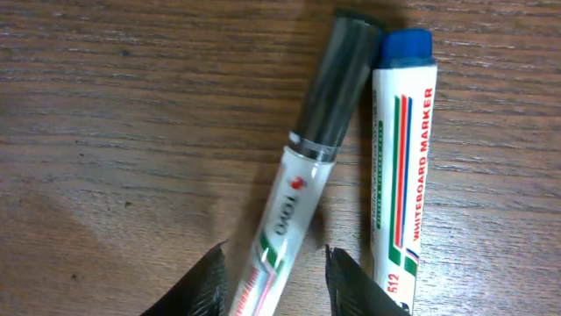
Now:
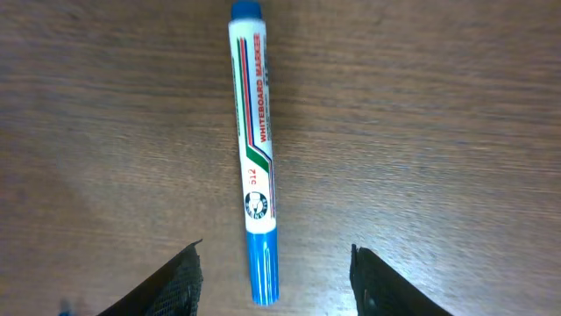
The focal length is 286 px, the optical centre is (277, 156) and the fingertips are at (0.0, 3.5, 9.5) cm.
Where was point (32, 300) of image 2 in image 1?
out of view
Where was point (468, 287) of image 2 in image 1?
out of view
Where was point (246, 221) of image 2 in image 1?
out of view
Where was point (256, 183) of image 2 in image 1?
[398, 290]
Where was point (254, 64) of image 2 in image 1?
[420, 135]
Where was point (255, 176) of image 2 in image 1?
[397, 283]
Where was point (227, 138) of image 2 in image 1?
[348, 216]
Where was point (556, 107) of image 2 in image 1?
out of view
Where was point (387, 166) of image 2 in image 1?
out of view
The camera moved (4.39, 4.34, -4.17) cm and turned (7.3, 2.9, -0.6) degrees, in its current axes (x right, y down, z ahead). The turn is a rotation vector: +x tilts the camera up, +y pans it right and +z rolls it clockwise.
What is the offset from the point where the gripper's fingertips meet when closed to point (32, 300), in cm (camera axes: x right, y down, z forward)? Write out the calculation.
Match in image 1: out of view, so can't triangulate
Depth by eye ≈ 15.9 cm
Right of the camera ≈ -13.8 cm
Down from the camera ≈ 8.1 cm
From the fingertips = (right, down, depth) - fingertips = (-13.8, 8.1, 15.9) - (0.0, 3.5, 9.5) = (-13.8, 4.6, 6.4) cm
Between the fingers? no
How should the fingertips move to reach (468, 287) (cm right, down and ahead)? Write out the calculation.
Match in image 1: out of view, so can't triangulate
Depth by eye ≈ 15.2 cm
Right of the camera ≈ 10.3 cm
Down from the camera ≈ 7.0 cm
From the fingertips = (right, down, depth) - fingertips = (10.3, 7.0, 15.2) - (0.0, 3.5, 9.5) = (10.3, 3.5, 5.7) cm
Between the fingers? no
